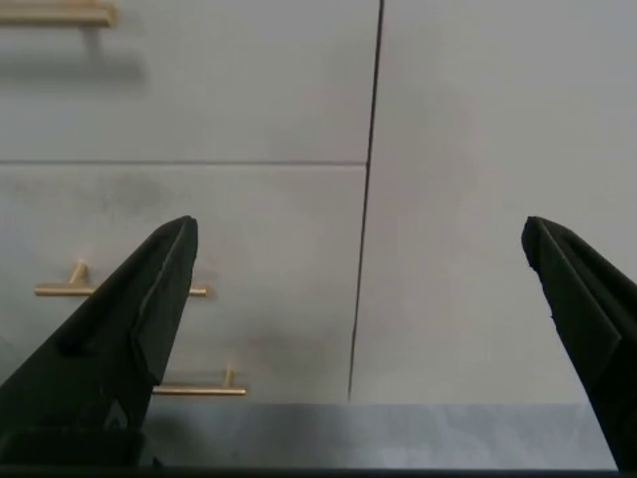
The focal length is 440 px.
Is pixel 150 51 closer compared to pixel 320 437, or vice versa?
pixel 150 51

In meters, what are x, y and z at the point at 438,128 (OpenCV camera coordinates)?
(0.082, -0.076, 0.295)

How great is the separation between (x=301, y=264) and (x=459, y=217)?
0.493 feet

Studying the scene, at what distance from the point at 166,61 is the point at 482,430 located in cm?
71.0

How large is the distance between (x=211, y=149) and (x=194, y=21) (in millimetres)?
88

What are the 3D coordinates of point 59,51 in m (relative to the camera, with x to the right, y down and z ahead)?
(-0.146, -0.106, 0.247)

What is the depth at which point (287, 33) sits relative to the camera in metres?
0.242

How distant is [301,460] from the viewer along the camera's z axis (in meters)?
0.690

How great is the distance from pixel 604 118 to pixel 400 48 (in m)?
0.154

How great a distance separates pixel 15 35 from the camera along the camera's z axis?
239 millimetres

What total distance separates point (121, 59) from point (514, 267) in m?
0.380

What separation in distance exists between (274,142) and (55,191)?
0.173m

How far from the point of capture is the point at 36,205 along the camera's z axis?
0.343 meters

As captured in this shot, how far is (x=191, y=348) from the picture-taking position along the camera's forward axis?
1.799ft

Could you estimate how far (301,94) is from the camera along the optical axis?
0.273 metres

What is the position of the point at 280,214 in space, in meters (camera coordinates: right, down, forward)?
(-0.031, -0.020, 0.357)

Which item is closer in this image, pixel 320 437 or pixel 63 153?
pixel 63 153

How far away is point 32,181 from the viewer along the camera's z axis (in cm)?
32.2

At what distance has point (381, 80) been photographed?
0.265 metres

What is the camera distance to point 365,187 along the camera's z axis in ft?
1.124

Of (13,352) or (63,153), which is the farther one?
(13,352)
